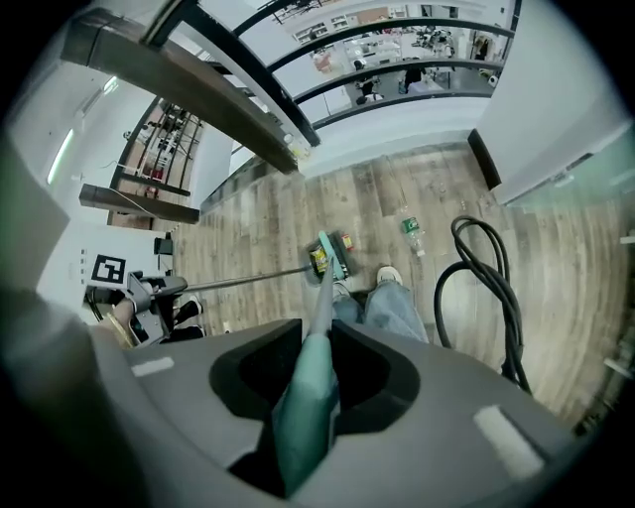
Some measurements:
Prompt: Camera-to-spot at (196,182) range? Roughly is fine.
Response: 1520 millimetres

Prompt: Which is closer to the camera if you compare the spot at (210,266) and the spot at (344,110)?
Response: the spot at (344,110)

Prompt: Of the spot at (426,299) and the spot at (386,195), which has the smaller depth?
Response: the spot at (426,299)

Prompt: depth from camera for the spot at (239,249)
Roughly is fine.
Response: 1148 millimetres

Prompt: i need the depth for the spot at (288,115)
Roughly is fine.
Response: 561 millimetres

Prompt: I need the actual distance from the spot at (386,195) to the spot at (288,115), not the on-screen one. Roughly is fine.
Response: 622 millimetres

